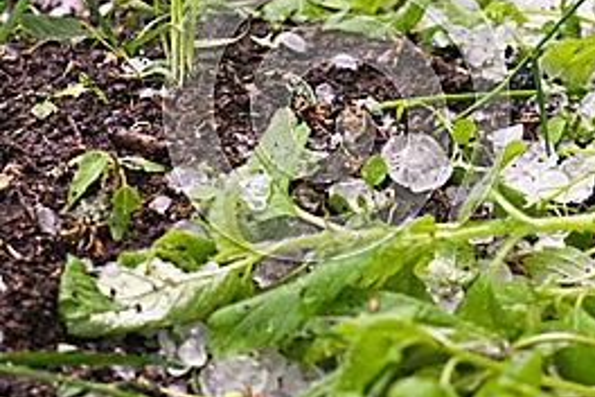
Give me the depth of the small green leaflet @ (145, 296). No need to be exact. Answer in a sentence.
The distance from the camera to the small green leaflet @ (145, 296) is 61 centimeters.
100 centimeters: is pixel (61, 305) farther than that from the camera? True or false?
False
How far off is the broad green leaf @ (312, 294) from whoever took this picture? No need to be exact. Answer in a sentence.
From the viewpoint of this photo, the broad green leaf @ (312, 294) is 59 centimeters away.
Pixel (14, 353) is how far from the camera? No need to be exact. Answer in a sentence.
Measured from the camera, pixel (14, 353) is 60 centimeters away.
